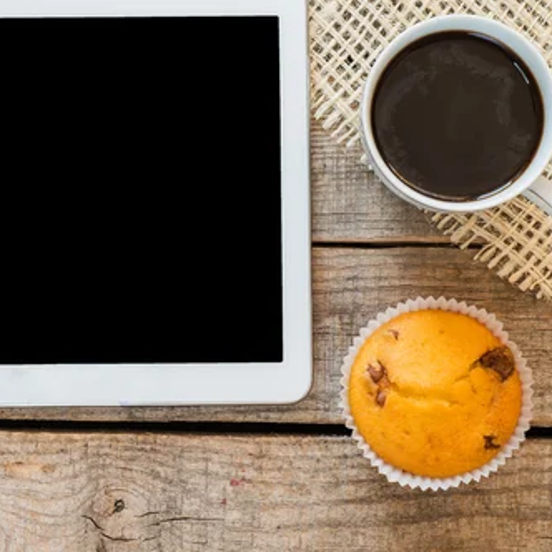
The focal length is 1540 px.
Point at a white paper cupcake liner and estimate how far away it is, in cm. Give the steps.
Pixel: (506, 448)
Endpoints: (416, 298), (461, 483)
Apparent size = √((461 − 416)² + (483 − 298)²) = 190 px
Physical size ≈ 7.8 cm
Distance = focal length × physical size / apparent size = 1540 × 7.8 / 190 = 63.2 cm
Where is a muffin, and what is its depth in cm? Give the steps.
Pixel: (436, 391)
Endpoints: (368, 328), (507, 456)
Apparent size = √((507 − 368)² + (456 − 328)²) = 189 px
Physical size ≈ 7.5 cm
Distance = focal length × physical size / apparent size = 1540 × 7.5 / 189 = 61.1 cm
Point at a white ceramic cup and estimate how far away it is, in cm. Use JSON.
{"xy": [547, 135], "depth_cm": 59.2}
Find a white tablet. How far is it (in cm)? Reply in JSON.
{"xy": [4, 192], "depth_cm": 62.0}
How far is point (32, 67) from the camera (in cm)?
61.8
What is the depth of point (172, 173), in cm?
62.0
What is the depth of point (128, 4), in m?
0.620
